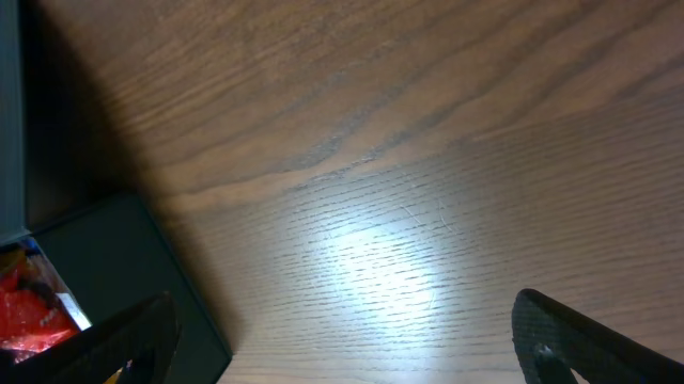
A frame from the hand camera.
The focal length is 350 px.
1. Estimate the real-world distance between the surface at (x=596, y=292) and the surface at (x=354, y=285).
~5.9 inches
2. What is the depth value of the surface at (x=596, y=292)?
It's roughly 7.9 inches from the lens.
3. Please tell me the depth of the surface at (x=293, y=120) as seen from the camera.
Approximately 8.6 inches.
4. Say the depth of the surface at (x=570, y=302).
Maybe 8.2 inches.
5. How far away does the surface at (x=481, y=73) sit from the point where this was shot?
It's 7.0 inches away.
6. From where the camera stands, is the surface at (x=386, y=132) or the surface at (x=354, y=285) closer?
The surface at (x=386, y=132) is closer.
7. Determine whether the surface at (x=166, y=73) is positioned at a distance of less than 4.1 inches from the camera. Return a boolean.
False
